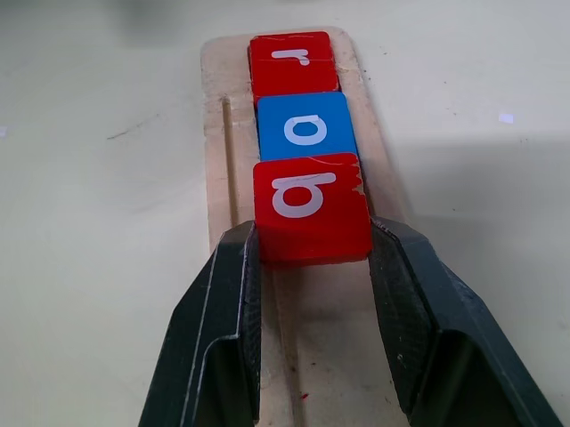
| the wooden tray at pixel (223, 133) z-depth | 5.1in |
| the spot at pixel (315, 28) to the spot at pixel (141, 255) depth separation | 1.6in |
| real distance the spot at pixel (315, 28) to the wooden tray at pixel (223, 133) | 2.6in |
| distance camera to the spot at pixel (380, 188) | 4.6in |
